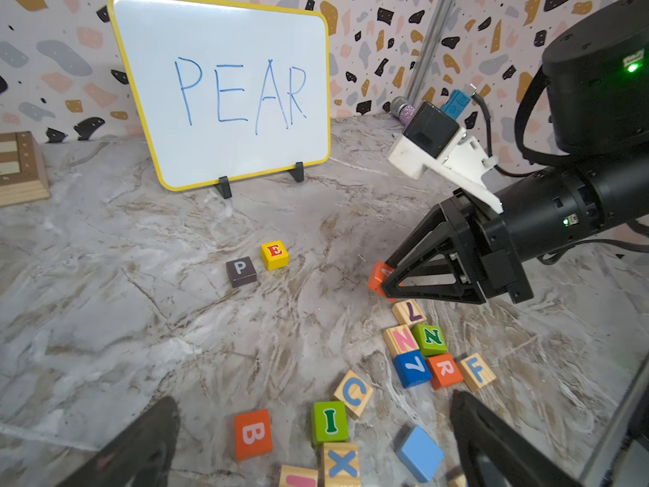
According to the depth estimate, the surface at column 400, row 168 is 8 inches from the camera.
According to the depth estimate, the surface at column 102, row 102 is 18 inches from the camera.
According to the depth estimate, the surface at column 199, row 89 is 15 inches from the camera.
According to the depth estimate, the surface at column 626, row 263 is 21 inches from the camera.
